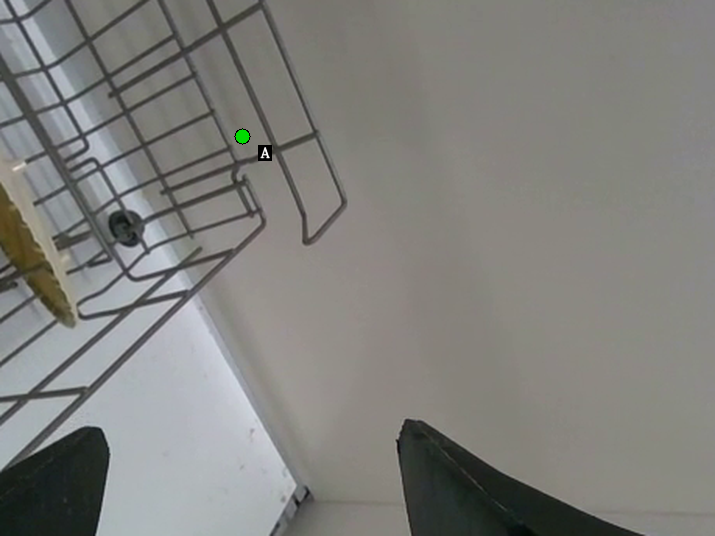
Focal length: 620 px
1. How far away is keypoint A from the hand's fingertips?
0.419 m.
